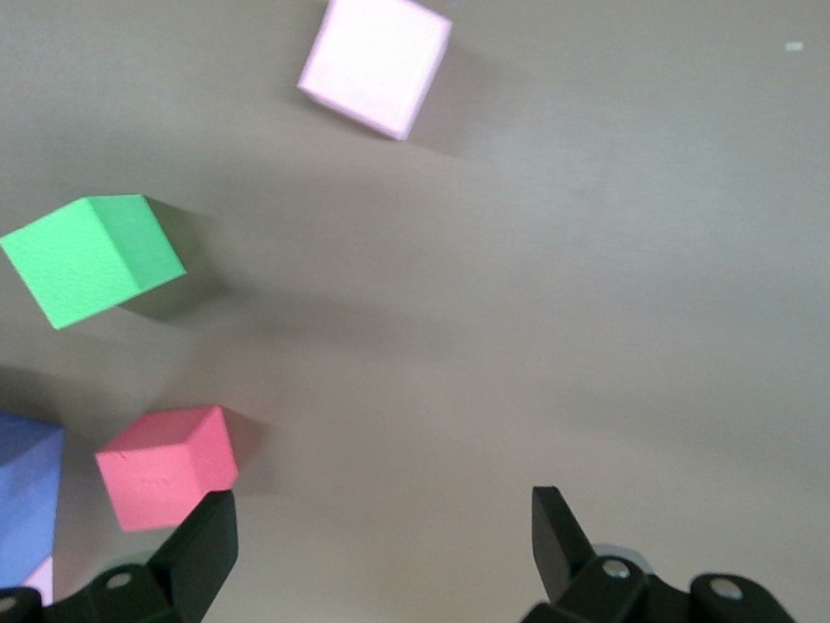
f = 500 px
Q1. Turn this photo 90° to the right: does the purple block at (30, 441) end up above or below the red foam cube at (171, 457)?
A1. Above.

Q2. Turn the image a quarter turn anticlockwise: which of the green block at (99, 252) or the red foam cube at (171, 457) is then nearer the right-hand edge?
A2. The red foam cube.

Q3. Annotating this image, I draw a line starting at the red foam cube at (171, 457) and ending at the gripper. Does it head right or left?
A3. Right.

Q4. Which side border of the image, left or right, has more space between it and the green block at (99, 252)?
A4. Right.

